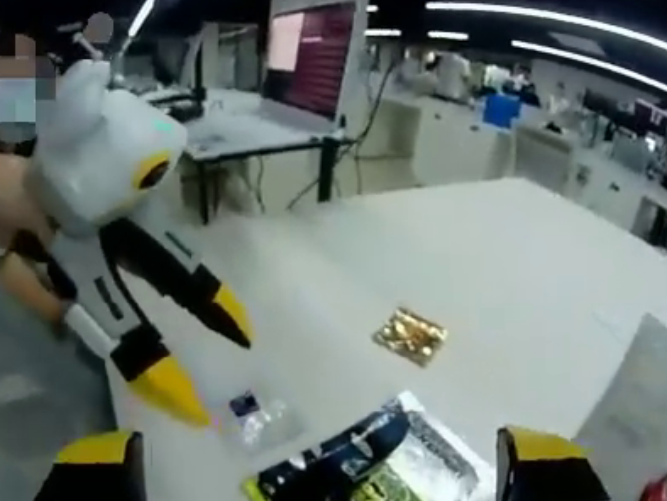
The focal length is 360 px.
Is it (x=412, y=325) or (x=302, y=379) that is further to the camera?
(x=412, y=325)

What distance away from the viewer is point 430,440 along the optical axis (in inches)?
9.77

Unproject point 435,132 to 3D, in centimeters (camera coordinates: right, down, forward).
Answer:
(82.7, -95.9, 272.3)

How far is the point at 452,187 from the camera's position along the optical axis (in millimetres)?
853

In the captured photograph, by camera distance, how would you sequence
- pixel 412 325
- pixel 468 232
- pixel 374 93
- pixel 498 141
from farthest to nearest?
pixel 374 93
pixel 498 141
pixel 468 232
pixel 412 325

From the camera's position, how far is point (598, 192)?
1785mm

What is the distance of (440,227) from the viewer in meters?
0.626

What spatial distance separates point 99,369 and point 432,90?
467.5 centimetres

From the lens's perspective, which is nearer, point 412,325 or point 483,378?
point 483,378

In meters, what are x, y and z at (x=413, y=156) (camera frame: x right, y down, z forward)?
(0.694, -0.817, 2.984)

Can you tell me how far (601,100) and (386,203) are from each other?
456.4 centimetres

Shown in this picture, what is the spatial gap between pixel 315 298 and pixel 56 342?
0.281 meters

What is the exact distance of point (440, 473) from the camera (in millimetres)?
222

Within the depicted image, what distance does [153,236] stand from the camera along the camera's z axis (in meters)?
0.211

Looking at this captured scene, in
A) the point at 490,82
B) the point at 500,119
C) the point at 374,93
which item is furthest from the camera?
the point at 490,82

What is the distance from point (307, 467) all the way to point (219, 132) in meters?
0.560

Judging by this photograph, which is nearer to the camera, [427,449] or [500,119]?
[427,449]

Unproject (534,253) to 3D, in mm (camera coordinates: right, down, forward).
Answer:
(362, -1, 577)

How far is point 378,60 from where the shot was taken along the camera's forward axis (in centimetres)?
446.1

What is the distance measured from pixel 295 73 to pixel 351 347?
0.572m

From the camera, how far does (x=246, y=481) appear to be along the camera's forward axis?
20.9 cm

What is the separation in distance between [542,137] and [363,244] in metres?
1.745

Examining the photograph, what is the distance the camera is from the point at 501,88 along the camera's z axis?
162.83 inches
